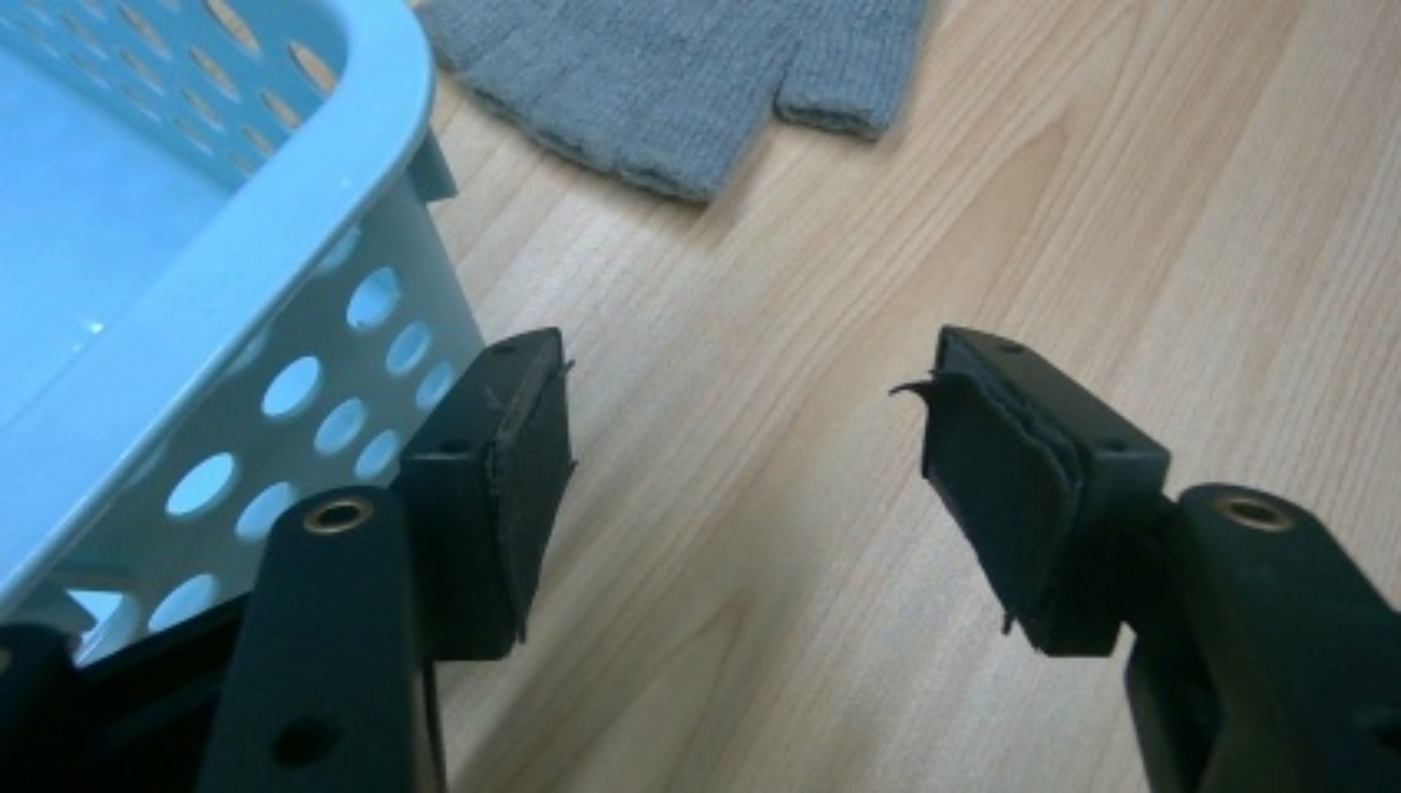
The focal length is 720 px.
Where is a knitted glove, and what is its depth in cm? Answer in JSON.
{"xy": [645, 84], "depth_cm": 17.0}
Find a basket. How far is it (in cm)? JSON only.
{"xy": [239, 338], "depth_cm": 6.3}
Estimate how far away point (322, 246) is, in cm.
6.6
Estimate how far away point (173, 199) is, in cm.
16.1
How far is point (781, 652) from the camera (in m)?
0.13
